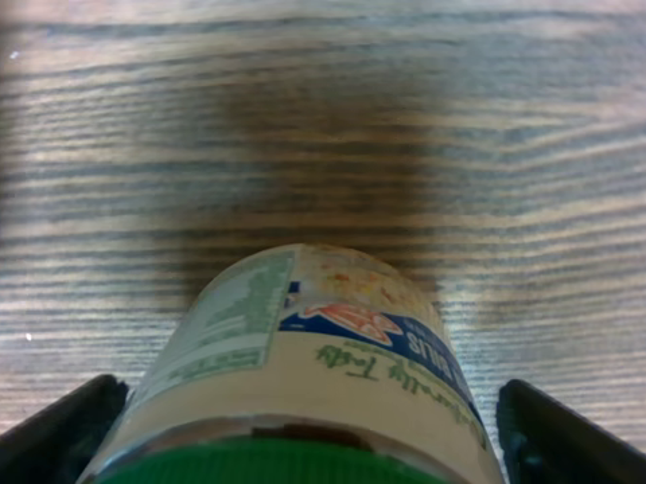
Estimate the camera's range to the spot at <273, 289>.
The spot at <273, 289> sits about 87 millimeters away.
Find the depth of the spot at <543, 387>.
Looks like 117 millimeters.
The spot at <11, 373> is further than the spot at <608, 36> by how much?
It's 34 millimeters farther away.
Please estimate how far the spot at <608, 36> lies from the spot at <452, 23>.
Close to 32 millimeters.
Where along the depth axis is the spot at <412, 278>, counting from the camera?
Around 107 millimeters.
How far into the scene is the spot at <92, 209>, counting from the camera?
Close to 103 millimeters.
